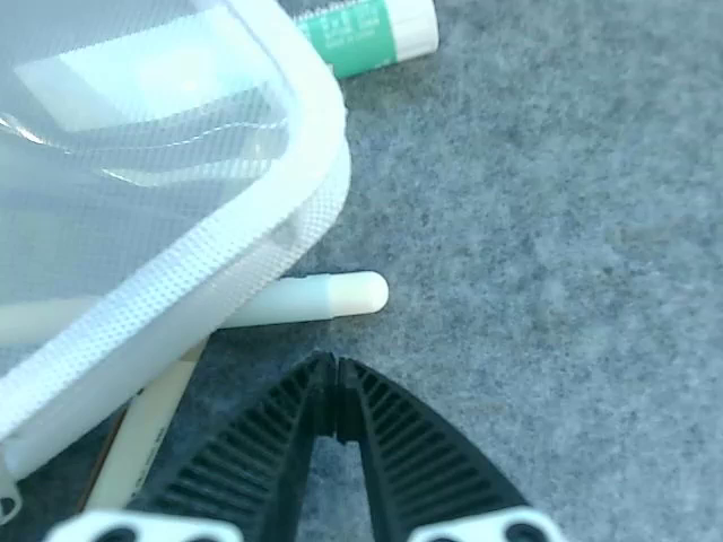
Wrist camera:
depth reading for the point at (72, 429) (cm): 11
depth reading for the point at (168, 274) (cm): 9
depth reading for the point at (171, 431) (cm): 14
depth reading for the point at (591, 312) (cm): 14
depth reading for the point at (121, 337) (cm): 9
